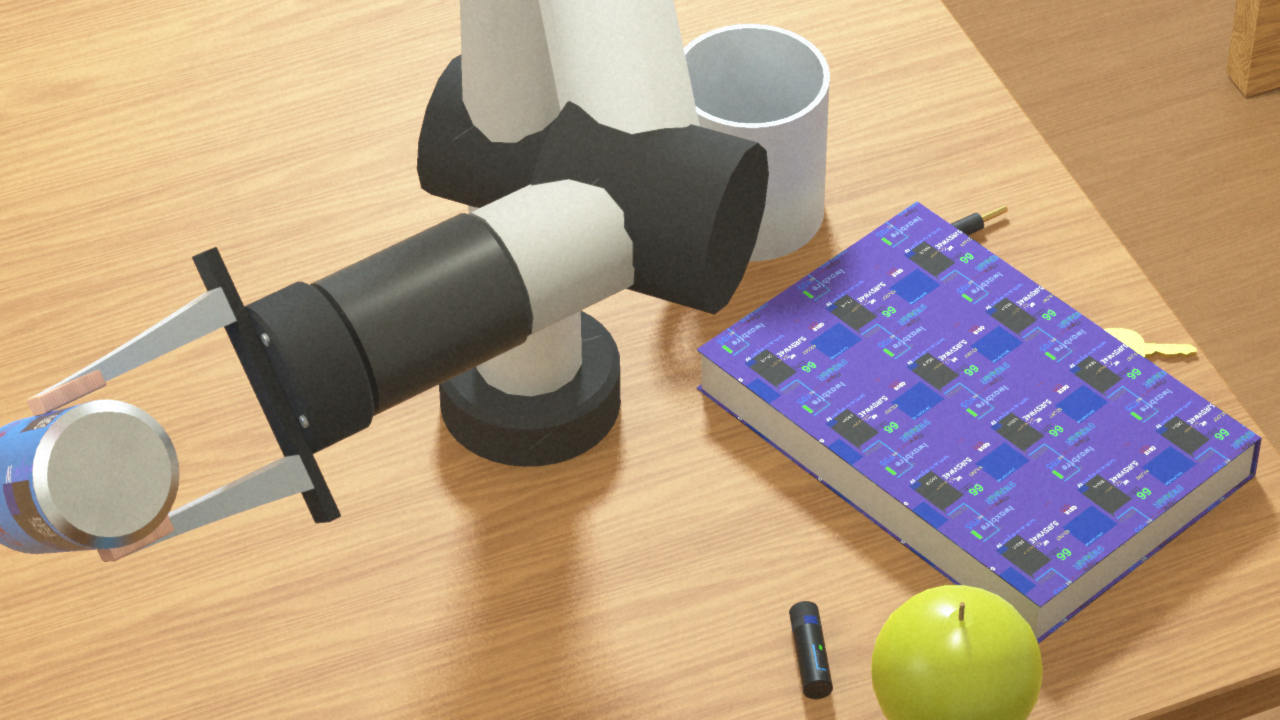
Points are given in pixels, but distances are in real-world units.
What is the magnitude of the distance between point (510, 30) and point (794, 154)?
27.7 centimetres

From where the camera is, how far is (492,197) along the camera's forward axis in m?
1.72

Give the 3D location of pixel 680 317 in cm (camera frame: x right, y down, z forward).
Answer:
(2.1, -2.2, 191.3)

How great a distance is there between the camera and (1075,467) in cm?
179.7

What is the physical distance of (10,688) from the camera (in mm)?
1740

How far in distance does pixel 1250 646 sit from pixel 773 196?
13.84 inches

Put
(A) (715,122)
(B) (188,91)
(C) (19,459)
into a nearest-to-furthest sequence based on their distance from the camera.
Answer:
(C) (19,459)
(A) (715,122)
(B) (188,91)

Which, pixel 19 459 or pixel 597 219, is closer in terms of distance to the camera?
pixel 19 459

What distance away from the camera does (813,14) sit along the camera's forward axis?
2.08m

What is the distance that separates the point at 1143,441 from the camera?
5.935 ft

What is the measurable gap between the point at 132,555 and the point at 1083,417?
47.5 centimetres

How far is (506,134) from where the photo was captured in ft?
5.59

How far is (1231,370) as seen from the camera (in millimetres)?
3202

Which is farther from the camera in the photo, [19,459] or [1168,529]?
[1168,529]

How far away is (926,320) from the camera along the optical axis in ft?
6.13

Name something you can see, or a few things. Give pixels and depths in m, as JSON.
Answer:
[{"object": "battery", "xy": [810, 650], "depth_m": 1.735}]

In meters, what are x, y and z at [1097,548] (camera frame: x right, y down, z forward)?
(0.220, 0.090, 1.760)

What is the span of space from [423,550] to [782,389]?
198 millimetres
